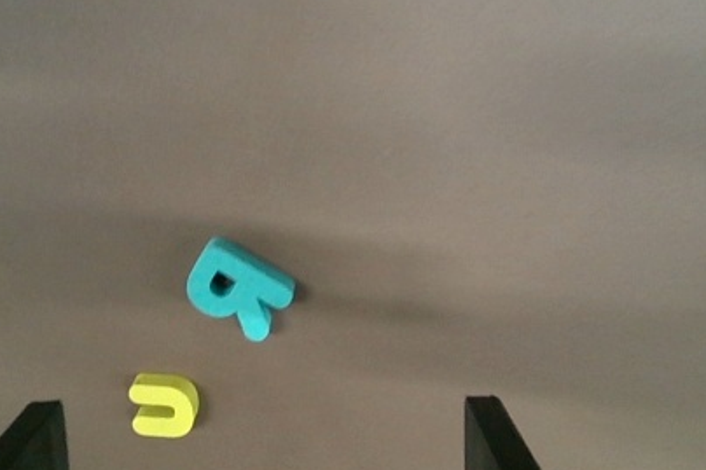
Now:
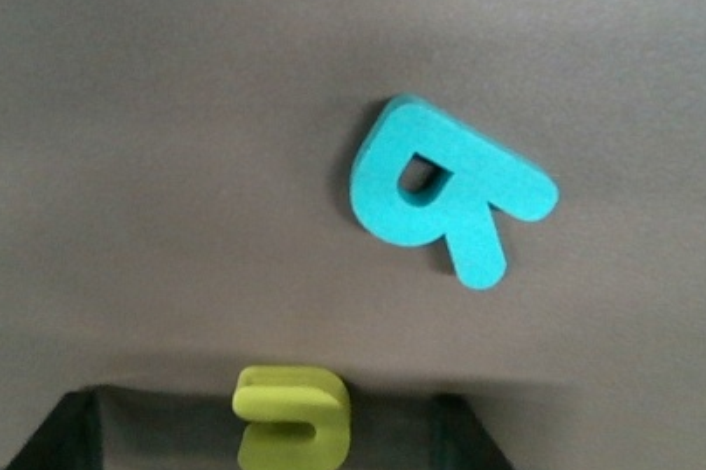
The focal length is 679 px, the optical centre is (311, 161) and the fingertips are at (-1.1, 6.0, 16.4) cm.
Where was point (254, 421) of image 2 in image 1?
[141, 404]
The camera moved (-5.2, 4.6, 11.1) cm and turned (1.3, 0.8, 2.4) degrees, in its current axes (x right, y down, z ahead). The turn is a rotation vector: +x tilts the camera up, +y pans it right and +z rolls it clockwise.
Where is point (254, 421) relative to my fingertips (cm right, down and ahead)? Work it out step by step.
Match in image 1: (141, 404)
Lens distortion: small
With the camera's turn undone = (141, 404) rotated by (-1.3, -0.8, -2.4) degrees = (140, 430)
Disparity in x = 140 - 254 = -114 px
Pixels from centre = 140 - 311 = -171 px
Depth = (focal length * move right - pixels from centre * move ahead) / disparity = (679 * (-5.2) - (-171) * 11.1) / (-114) = (-3530.8 - (-1898.1)) / (-114) = -1632.7 / (-114) = 14.3 cm
Right of the camera = (x - centre x) * depth / focal length = (254 - 311) * 14.3 / 679 = -1.2 cm
Down from the camera = (y - centre y) * depth / focal length = (421 - 161) * 14.3 / 679 = 5.5 cm
Offset = (right, down, depth) - fingertips = (-1.2, 5.5, 14.3) - (-1.1, 6.0, 16.4) = (-0.1, -0.5, -2.1) cm
Between the fingers? yes
